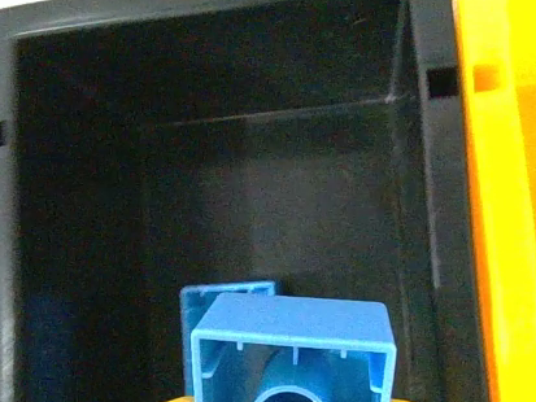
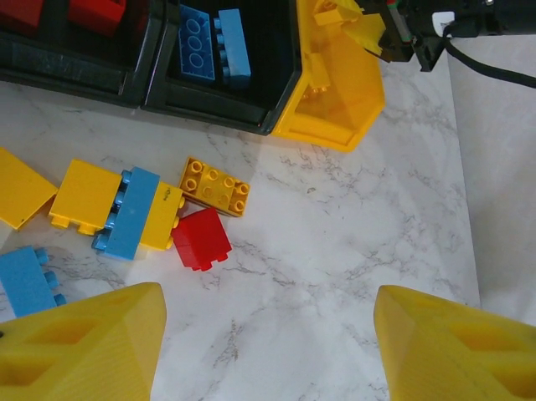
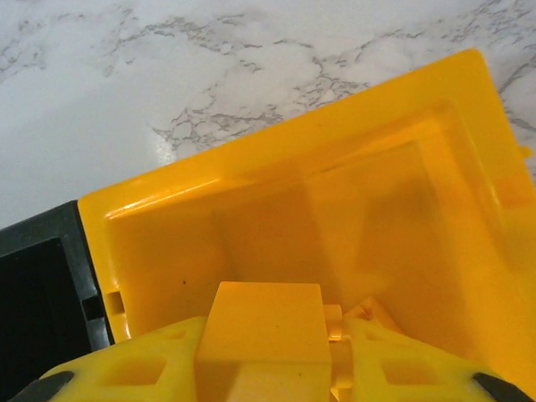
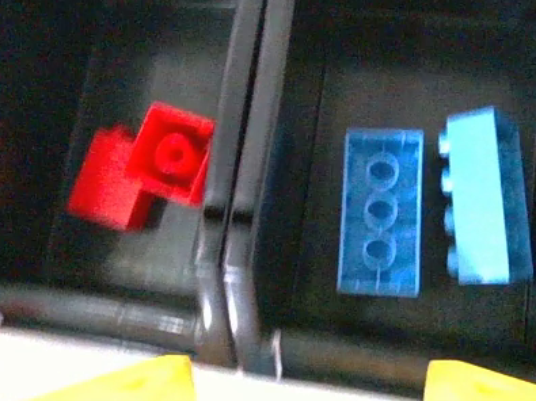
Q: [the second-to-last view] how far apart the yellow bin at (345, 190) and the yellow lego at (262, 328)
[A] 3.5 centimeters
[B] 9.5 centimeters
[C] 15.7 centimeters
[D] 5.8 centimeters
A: [B]
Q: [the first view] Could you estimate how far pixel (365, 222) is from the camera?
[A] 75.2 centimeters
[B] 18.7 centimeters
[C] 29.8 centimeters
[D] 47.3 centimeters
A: [B]
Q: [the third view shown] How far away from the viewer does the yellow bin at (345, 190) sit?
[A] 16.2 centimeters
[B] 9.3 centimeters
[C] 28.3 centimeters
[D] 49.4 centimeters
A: [A]
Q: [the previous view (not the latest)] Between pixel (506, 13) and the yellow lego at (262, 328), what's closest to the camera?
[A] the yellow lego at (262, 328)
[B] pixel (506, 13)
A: [A]
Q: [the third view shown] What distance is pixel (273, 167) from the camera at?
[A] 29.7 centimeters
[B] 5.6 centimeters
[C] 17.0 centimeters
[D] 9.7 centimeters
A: [D]
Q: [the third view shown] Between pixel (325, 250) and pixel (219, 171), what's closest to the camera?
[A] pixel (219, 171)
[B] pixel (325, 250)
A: [A]
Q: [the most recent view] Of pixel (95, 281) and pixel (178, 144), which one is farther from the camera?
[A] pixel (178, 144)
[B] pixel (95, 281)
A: [B]
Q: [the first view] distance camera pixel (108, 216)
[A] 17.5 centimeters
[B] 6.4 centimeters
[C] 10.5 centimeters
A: [A]
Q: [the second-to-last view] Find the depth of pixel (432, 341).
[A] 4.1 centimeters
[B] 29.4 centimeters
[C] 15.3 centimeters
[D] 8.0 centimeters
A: [C]
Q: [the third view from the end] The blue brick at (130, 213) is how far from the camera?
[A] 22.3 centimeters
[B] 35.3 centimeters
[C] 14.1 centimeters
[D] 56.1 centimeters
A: [A]
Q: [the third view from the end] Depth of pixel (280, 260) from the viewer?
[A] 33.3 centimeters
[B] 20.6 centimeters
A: [A]
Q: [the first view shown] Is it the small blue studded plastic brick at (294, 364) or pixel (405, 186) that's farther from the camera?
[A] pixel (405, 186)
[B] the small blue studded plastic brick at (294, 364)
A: [A]
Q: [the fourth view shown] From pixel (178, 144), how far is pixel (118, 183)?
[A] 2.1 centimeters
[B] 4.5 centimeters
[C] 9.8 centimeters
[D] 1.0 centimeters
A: [B]
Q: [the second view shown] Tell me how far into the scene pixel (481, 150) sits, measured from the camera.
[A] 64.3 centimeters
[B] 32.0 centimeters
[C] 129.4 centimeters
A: [A]
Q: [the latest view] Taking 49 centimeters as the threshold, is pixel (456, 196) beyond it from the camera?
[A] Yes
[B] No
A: [B]
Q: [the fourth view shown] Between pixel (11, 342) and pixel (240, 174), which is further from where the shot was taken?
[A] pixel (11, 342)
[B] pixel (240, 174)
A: [A]
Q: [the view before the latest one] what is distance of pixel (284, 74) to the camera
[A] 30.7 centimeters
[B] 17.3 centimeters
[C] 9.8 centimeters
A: [B]
